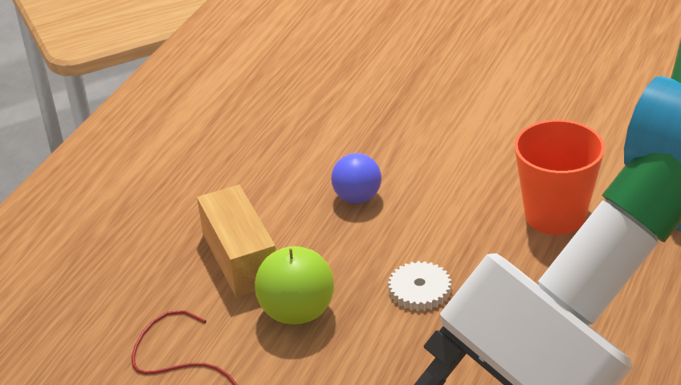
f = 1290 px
**Question:** What is the direct line distance between the cup at (557, 191) and the block at (234, 237)?
**Answer:** 29.9 centimeters

**Question:** What is the depth value of the ball at (356, 178)?
**Answer:** 124.8 centimeters

**Question:** In the actual world, the gear at (424, 293) is how far from the ball at (356, 178)?
**Answer:** 15.0 centimeters

**Question:** So how far away from us is point (507, 97) in this picture?
**Answer:** 141.0 centimeters

**Question:** How far does the camera sit from the block at (234, 237)?
**Answer:** 118.0 centimeters

